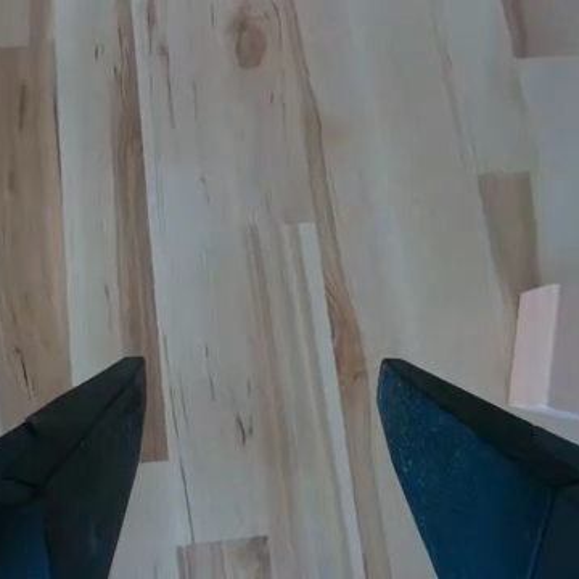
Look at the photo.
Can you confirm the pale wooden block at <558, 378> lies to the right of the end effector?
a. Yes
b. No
a.

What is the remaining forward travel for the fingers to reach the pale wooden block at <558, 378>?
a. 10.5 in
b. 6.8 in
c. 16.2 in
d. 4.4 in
d.

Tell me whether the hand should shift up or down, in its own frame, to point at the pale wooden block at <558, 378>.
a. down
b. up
a.

